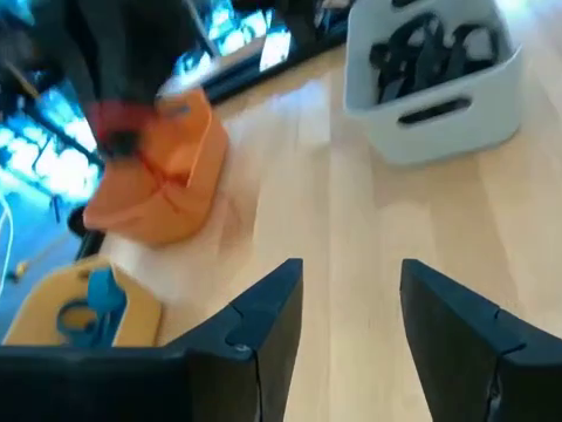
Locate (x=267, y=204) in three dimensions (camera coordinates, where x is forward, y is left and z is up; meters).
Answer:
(0.431, 0.014, 0.007)

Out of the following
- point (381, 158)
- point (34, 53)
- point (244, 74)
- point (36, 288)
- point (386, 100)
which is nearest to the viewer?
point (34, 53)

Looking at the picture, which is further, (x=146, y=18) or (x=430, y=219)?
(x=430, y=219)

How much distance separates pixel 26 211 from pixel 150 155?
148.18 inches

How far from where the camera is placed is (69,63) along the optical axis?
20.2cm

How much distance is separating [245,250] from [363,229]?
0.443 feet

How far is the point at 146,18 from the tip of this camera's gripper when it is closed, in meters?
0.17

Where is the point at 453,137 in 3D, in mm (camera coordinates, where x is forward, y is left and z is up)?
(305, -144, 61)

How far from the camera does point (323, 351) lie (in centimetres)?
29.4

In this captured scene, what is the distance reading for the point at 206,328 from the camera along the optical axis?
0.220 ft

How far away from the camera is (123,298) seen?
0.38 metres

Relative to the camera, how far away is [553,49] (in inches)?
12.97

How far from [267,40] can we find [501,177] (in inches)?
18.46

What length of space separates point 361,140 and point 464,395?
35.9cm

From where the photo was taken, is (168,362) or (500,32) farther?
(500,32)

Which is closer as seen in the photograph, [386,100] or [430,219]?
[430,219]

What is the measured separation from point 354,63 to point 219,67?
0.39 meters

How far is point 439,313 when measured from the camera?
7.6 centimetres

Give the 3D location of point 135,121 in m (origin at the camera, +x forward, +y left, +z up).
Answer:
(0.202, 0.074, 0.046)

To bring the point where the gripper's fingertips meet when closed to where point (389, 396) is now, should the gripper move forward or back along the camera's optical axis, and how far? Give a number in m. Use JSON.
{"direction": "forward", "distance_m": 0.141}

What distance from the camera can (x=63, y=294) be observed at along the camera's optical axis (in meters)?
0.45

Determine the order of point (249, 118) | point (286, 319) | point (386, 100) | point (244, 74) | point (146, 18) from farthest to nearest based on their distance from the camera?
point (244, 74) > point (249, 118) > point (386, 100) > point (146, 18) > point (286, 319)

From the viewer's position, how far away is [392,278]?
0.29m

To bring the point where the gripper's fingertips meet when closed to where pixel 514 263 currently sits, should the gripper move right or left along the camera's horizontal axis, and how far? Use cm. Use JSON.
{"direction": "right", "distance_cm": 14.3}

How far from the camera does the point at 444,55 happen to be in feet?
1.17

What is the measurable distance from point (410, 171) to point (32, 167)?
4329 millimetres

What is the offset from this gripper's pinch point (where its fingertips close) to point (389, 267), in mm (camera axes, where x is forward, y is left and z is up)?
(194, -68, -26)
